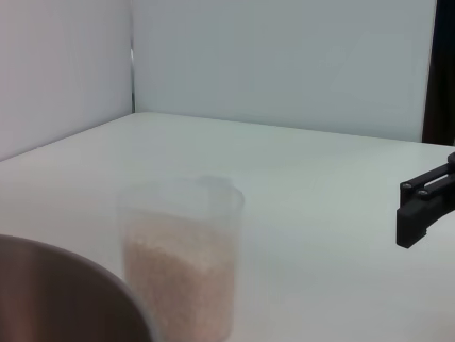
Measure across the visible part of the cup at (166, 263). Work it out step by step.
Real size ≈ 6.0 cm
Edges: (122, 263), (236, 263)
Apparent size = 236 - 122 = 114 px
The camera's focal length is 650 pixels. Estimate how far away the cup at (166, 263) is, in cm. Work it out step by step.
Distance = focal length × real size / apparent size = 650 × 6.0 / 114 = 34.2 cm
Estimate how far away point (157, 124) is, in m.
0.86
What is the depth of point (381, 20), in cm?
78.9
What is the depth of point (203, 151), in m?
0.74
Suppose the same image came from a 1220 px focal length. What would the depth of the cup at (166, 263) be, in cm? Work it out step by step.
Distance = focal length × real size / apparent size = 1220 × 6.0 / 114 = 64.2 cm
